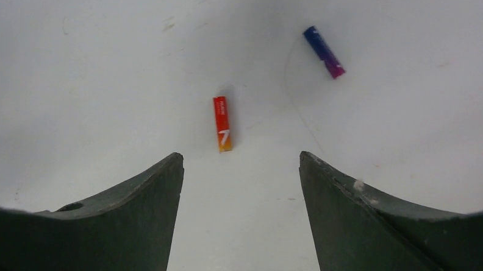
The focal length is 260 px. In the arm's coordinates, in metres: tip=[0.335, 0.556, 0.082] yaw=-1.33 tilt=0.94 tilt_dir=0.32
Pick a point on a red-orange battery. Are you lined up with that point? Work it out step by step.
Red-orange battery: pixel (221, 100)
Going straight down, the gripper lands at: (249, 150)
Offset right in the image ≈ -0.022 m
Offset up in the image ≈ 0.039 m
Image right, in the arm's axes = (cos(yaw), sin(yaw)) = (cos(-1.33), sin(-1.33)) = (0.238, -0.971)
Image up, in the arm's axes = (-sin(yaw), cos(yaw)) = (0.971, 0.238)
Move = offset right × image right + offset up × image up = -0.022 × (0.238, -0.971) + 0.039 × (0.971, 0.238) = (0.033, 0.031) m
New position = tip + move = (0.335, 0.556) + (0.033, 0.031) = (0.368, 0.587) m
Distance to move = √(0.033² + 0.031²) = 0.045 m
Lined up (within 0.02 m)? 0.045 ≥ 0.02, so no
